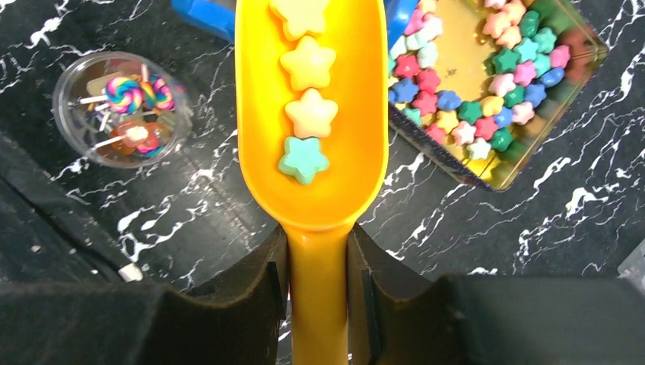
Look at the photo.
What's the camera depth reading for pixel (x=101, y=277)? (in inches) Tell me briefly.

Estimated at 12.3 inches.

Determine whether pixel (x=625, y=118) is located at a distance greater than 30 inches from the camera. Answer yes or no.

no

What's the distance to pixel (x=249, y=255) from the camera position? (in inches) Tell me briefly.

Close to 3.9 inches.

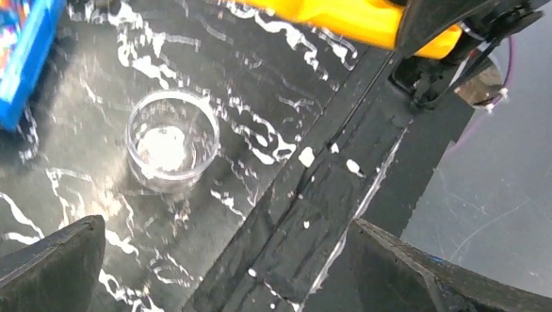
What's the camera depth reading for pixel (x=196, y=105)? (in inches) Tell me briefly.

Estimated at 16.2 inches.

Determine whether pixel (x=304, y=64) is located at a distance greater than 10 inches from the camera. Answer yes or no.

yes

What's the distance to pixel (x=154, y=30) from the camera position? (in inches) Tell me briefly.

Close to 17.6 inches.

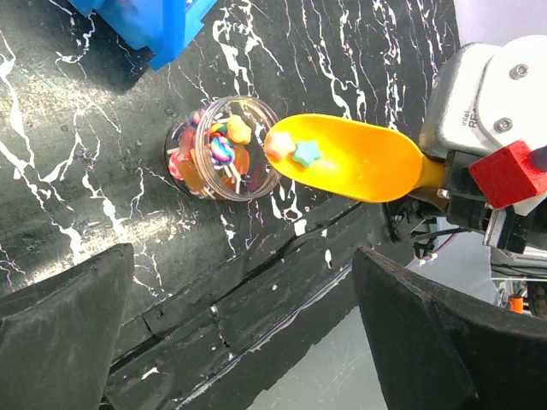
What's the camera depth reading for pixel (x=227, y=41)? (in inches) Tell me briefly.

Estimated at 13.8 inches.

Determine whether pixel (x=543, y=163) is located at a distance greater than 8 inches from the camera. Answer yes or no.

no

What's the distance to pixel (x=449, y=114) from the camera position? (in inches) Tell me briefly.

Close to 5.7 inches.

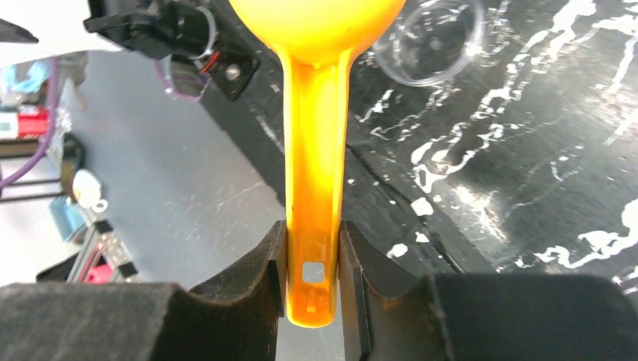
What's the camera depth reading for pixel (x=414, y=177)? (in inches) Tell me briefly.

Estimated at 12.9 inches.

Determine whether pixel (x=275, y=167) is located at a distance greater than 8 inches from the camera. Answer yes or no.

yes

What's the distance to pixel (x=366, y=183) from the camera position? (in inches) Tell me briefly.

Close to 14.2 inches.

